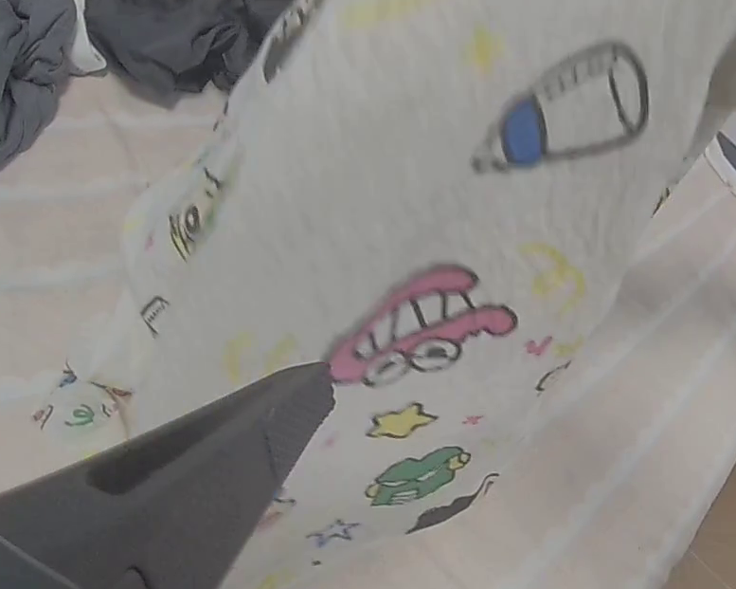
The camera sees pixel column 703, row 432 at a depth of 43.2 cm.
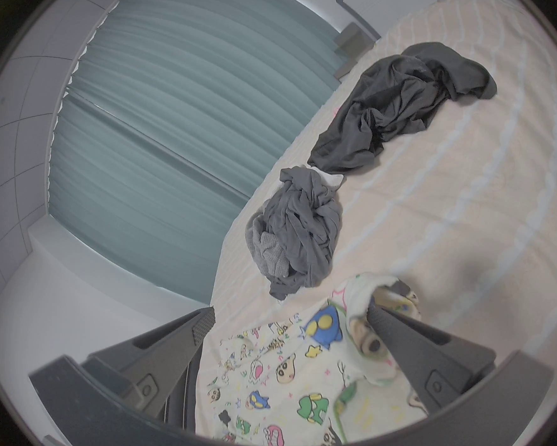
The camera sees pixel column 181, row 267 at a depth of 171.8 cm.
